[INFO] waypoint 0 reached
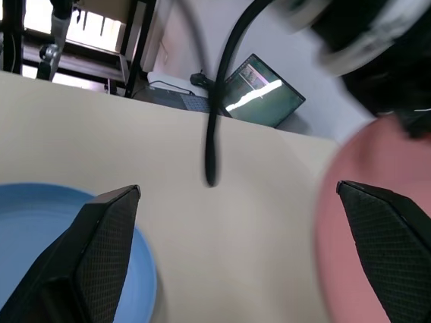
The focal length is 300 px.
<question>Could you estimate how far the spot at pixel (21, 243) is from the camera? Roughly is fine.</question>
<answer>The photo places the spot at pixel (21, 243) at a depth of 234 millimeters.</answer>
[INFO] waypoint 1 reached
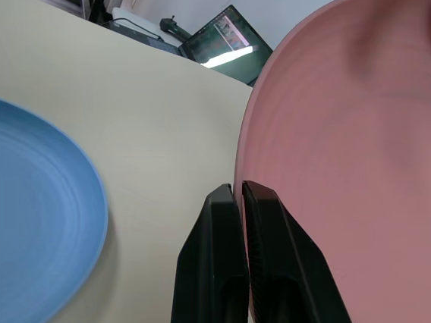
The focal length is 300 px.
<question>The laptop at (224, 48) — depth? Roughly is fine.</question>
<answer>The photo places the laptop at (224, 48) at a depth of 924 millimeters.</answer>
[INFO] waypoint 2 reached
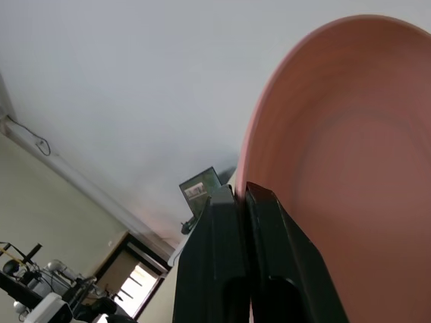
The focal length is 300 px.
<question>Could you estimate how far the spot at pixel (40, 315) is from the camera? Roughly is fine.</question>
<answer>Looking through the camera, the spot at pixel (40, 315) is about 334 millimeters away.</answer>
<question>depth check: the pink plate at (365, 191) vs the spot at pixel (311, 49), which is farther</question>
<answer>Of the pink plate at (365, 191) and the spot at pixel (311, 49), the more distant from the viewpoint is the pink plate at (365, 191).</answer>
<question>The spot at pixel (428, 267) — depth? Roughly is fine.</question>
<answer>Seen from the camera, the spot at pixel (428, 267) lies at a depth of 146 millimeters.</answer>
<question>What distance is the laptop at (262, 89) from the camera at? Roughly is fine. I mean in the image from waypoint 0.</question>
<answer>The laptop at (262, 89) sits 954 millimeters from the camera.</answer>
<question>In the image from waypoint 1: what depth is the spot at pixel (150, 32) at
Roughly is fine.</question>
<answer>The spot at pixel (150, 32) appears at a camera distance of 983 millimeters.</answer>
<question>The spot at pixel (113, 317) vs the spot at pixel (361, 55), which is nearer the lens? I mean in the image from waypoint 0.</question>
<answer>The nearer to the camera, of the spot at pixel (113, 317) and the spot at pixel (361, 55), is the spot at pixel (113, 317).</answer>
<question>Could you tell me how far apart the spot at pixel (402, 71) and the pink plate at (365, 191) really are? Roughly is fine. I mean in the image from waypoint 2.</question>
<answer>Measured point to point, the spot at pixel (402, 71) and the pink plate at (365, 191) are 67 millimeters apart.</answer>
